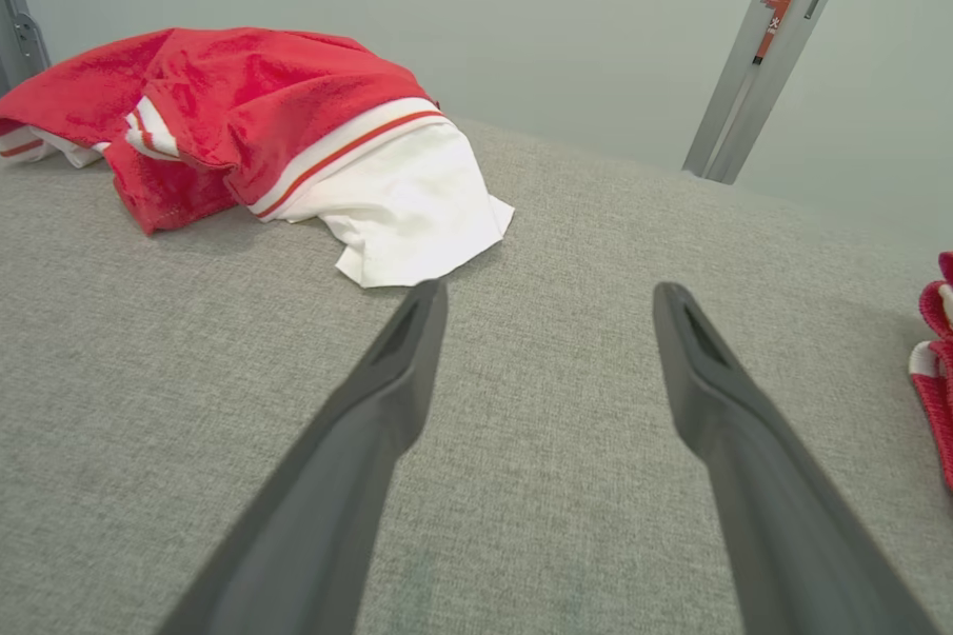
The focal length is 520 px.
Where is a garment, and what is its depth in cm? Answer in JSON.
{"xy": [236, 116], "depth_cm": 22.7}
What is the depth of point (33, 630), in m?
0.126
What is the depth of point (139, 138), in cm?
20.0
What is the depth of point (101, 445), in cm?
16.3
